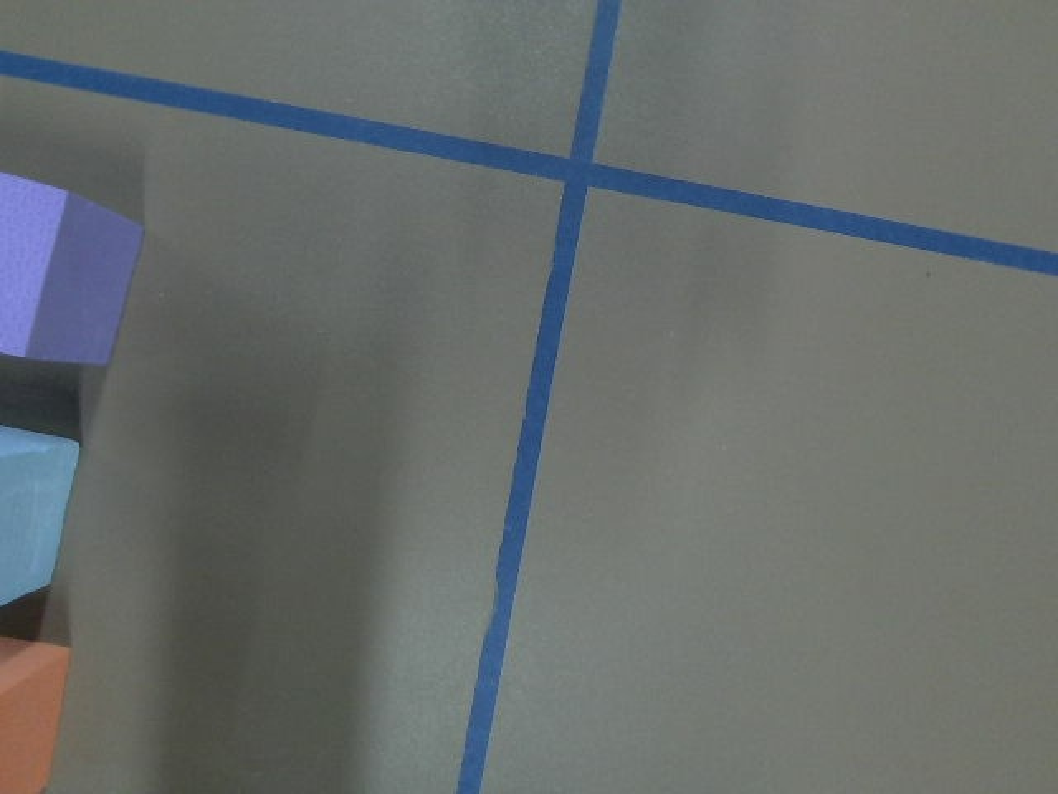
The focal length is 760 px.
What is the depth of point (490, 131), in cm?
33.6
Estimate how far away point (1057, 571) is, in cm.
35.6
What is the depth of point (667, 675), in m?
0.344
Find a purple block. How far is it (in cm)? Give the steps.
Position in the image: (68, 248)
Edge pixels: (55, 359), (72, 194)
Size in the image = √((72 − 55)² + (359 − 194)²) = 166 px
Actual size ≈ 6.2 cm
Distance from the camera = focal length × actual size ÷ size in the image = 760 × 6.2 ÷ 166 = 28.4 cm
